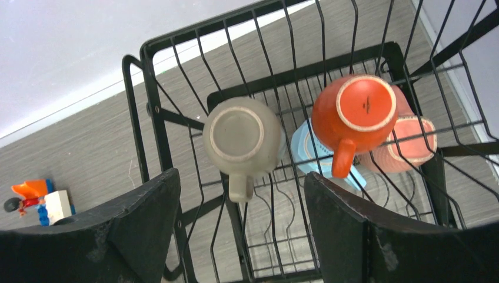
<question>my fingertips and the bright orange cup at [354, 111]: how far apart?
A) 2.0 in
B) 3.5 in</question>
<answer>B) 3.5 in</answer>
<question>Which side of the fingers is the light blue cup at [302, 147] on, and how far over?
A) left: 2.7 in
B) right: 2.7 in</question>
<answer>B) right: 2.7 in</answer>
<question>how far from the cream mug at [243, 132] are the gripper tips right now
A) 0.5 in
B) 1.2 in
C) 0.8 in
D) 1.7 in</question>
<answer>D) 1.7 in</answer>
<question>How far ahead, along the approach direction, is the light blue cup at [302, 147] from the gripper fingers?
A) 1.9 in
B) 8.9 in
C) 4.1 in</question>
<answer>C) 4.1 in</answer>
